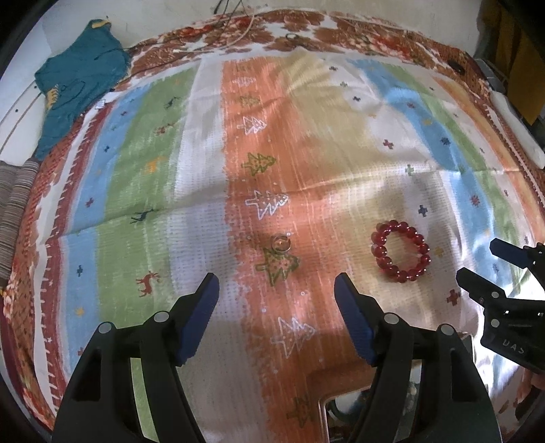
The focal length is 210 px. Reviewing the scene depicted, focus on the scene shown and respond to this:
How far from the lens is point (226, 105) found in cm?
28.9

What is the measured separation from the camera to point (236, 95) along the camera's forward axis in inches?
11.83

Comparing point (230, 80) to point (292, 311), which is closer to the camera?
point (292, 311)

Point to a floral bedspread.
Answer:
(357, 38)

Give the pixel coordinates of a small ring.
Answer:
(280, 243)

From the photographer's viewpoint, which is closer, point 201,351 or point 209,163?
point 201,351

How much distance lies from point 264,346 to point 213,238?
0.371 ft

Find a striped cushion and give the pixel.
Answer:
[14, 204]

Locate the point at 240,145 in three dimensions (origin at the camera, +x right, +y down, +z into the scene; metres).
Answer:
(-0.047, -0.104, 0.256)

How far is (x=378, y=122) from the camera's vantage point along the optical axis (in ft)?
0.898

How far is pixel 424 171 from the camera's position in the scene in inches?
9.01

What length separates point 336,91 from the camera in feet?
1.012

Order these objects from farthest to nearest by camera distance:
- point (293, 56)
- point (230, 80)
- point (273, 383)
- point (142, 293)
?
point (293, 56) → point (230, 80) → point (142, 293) → point (273, 383)

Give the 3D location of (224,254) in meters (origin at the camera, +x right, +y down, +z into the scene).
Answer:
(-0.049, 0.028, 0.195)

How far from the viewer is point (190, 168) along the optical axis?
9.47 inches

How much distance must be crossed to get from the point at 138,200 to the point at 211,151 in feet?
0.376

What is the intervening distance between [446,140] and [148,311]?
509 millimetres

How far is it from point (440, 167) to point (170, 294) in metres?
0.383

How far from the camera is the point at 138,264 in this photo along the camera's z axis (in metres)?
0.188

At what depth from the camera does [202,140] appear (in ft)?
0.851

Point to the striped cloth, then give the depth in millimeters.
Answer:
(204, 191), 226 millimeters

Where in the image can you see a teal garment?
(78, 82)
